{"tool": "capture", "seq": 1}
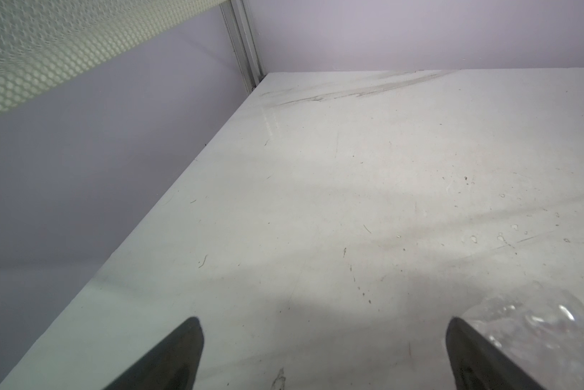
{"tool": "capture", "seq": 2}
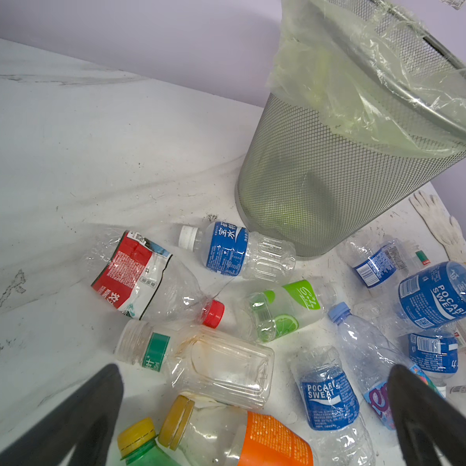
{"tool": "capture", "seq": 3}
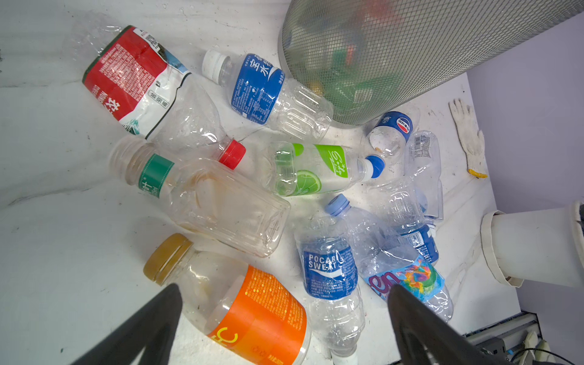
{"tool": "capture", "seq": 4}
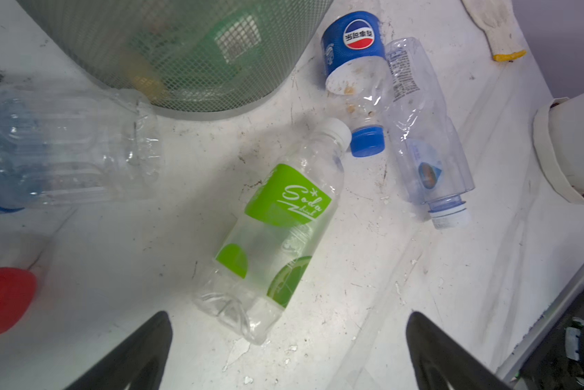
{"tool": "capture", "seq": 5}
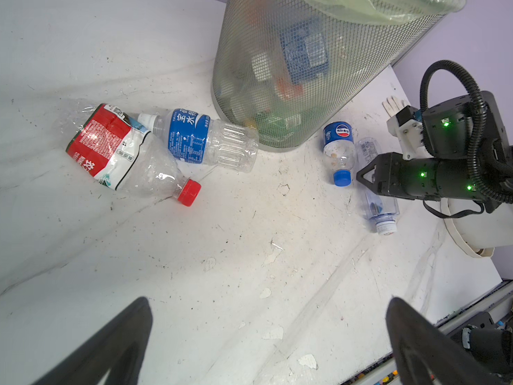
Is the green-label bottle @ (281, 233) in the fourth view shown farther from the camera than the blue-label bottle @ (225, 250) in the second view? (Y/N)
N
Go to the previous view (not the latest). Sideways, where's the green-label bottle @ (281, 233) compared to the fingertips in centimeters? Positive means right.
-0.5
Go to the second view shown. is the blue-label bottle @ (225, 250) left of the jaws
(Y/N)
Y
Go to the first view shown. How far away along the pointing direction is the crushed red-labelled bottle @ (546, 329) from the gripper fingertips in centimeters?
2.8
